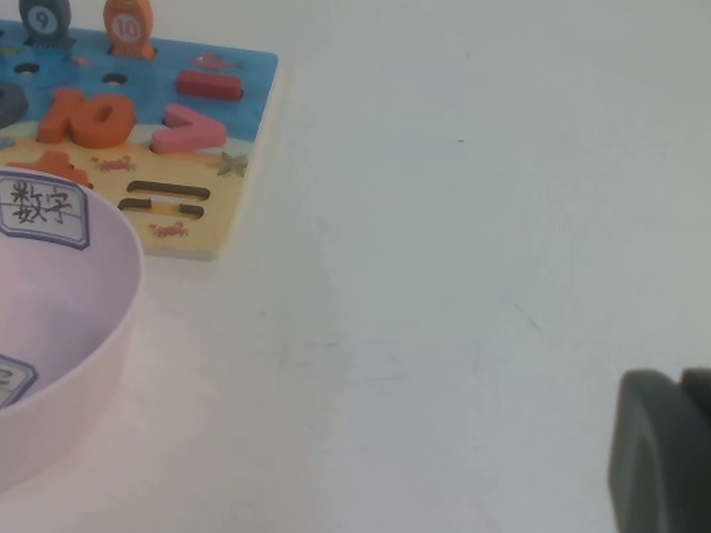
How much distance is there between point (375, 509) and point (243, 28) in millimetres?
358

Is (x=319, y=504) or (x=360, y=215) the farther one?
(x=360, y=215)

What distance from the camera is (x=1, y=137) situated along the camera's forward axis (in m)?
0.392

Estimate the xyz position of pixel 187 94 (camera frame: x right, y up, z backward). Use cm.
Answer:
(-9.0, 9.3, -43.5)

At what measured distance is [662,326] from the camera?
324mm

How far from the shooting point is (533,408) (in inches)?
11.35

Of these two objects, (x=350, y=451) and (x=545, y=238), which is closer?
(x=350, y=451)

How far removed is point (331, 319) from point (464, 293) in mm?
59

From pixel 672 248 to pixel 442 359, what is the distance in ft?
0.439

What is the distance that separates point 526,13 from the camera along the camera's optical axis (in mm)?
555

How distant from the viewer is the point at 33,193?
30.0 cm

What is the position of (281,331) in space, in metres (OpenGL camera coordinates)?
(-0.029, -0.026, -0.312)

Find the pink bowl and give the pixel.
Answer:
(49,387)

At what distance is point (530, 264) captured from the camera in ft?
1.155

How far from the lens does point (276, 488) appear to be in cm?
25.8

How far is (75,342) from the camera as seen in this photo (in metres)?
0.295

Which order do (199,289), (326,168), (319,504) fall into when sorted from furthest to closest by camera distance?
1. (326,168)
2. (199,289)
3. (319,504)

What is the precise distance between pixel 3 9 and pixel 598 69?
37.7cm
